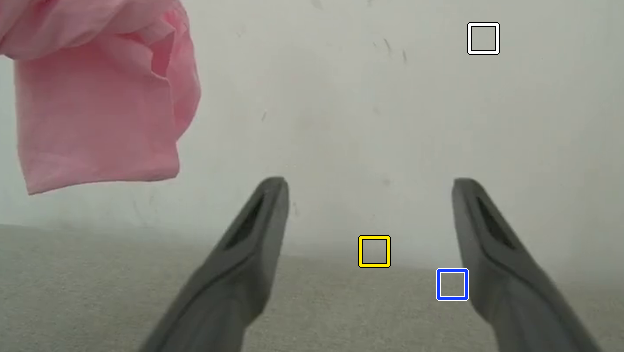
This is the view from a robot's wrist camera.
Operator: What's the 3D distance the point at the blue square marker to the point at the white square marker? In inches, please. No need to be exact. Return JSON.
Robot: {"answer_in": 10}
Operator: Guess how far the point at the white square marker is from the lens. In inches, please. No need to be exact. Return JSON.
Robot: {"answer_in": 16}
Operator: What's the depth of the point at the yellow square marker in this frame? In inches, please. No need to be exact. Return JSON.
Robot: {"answer_in": 22}
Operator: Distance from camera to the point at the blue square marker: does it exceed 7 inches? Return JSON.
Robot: {"answer": true}
